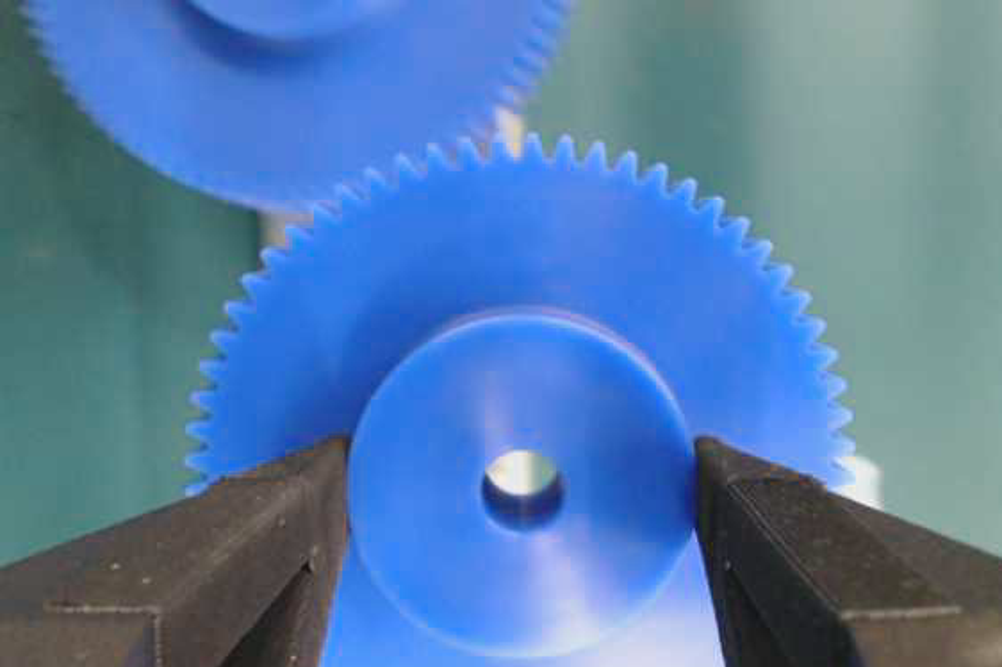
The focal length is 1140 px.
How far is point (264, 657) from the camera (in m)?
0.135
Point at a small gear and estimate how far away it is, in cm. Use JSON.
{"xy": [259, 102], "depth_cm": 25.6}
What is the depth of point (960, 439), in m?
0.304
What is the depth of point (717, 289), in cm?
16.6
